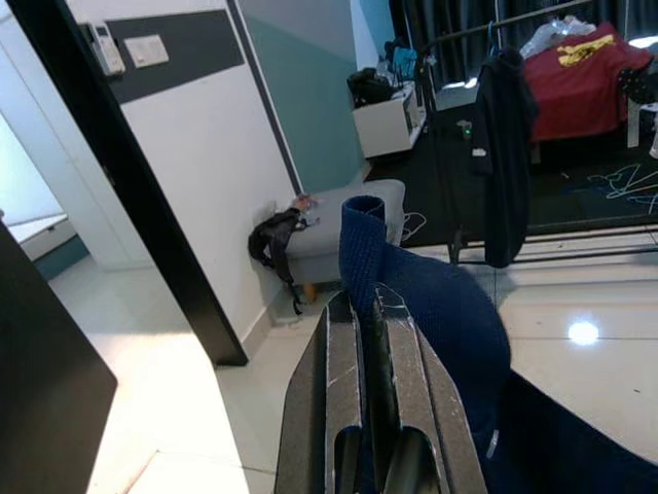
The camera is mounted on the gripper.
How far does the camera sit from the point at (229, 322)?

The distance between the camera and the point at (229, 322) comes out to 134.7 centimeters.

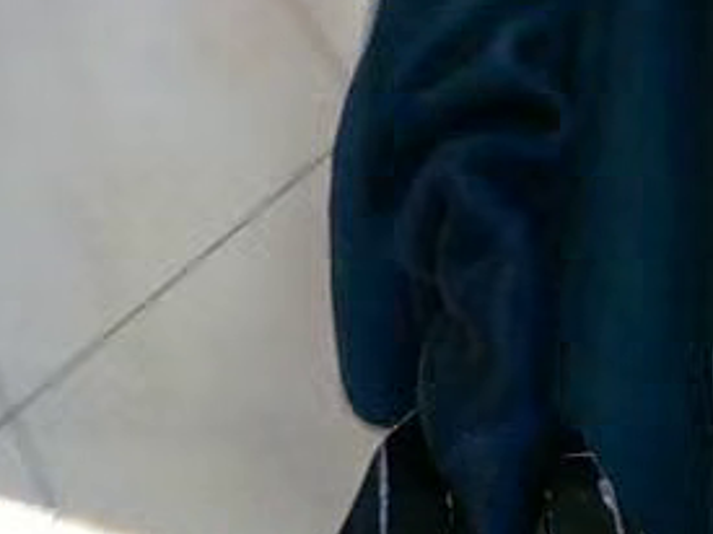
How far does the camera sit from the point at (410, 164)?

The distance between the camera and the point at (410, 164) comes out to 11.5 centimeters.

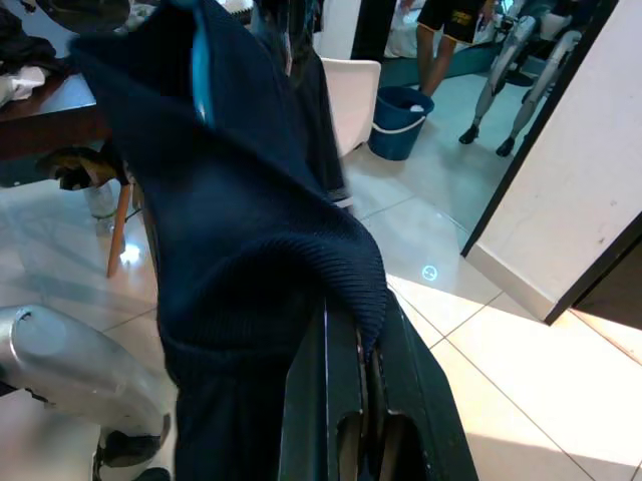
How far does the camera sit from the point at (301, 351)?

The distance between the camera and the point at (301, 351) comes out to 7.4 centimeters.

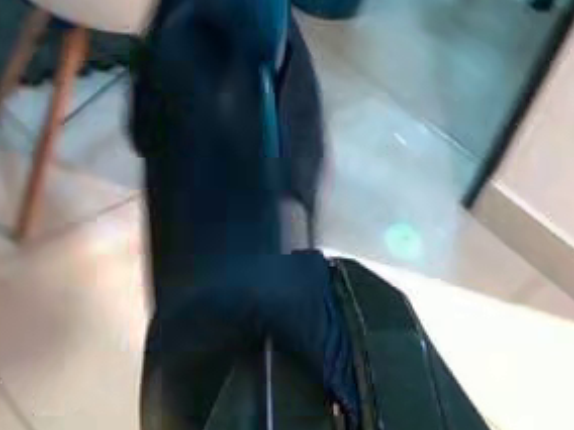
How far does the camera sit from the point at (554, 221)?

The distance between the camera and the point at (554, 221) comes out to 134.7 centimeters.

